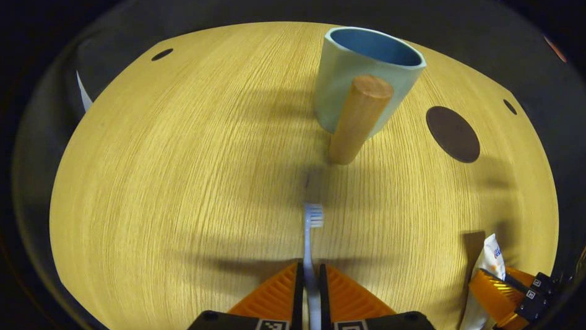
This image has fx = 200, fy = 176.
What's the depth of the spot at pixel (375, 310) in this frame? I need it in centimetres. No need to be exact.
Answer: 7 cm
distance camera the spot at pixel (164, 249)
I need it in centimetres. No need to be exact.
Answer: 14 cm
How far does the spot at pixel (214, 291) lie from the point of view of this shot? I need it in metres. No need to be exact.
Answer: 0.12 m
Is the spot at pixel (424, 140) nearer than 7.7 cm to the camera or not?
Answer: no
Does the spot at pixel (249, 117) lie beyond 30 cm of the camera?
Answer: no
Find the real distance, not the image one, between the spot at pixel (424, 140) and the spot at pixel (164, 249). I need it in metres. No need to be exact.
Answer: 0.30 m
